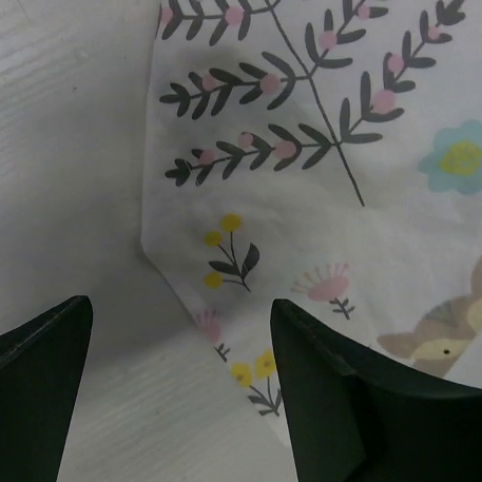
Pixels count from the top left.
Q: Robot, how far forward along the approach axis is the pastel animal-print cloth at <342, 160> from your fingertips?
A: 5.2 centimetres
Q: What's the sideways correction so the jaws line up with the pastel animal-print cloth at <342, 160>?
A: right: 6.3 centimetres
